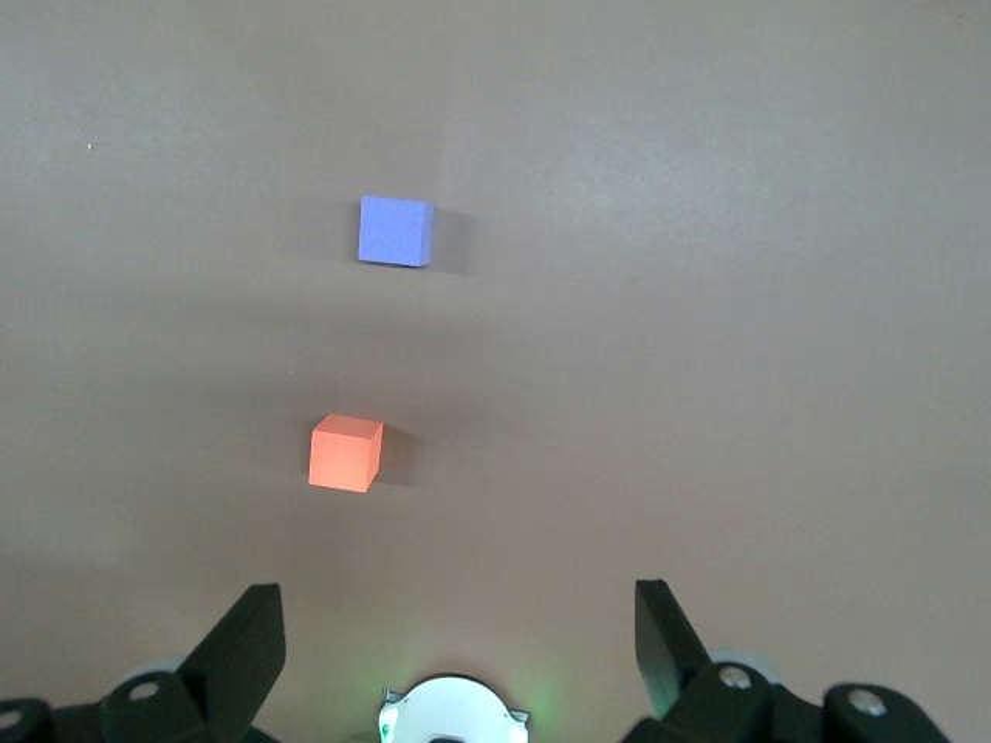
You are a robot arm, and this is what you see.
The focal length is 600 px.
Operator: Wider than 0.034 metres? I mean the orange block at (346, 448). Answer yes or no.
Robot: yes
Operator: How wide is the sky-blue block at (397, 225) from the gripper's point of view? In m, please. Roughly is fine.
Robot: 0.07 metres
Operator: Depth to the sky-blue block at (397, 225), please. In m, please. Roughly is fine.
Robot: 0.56 metres
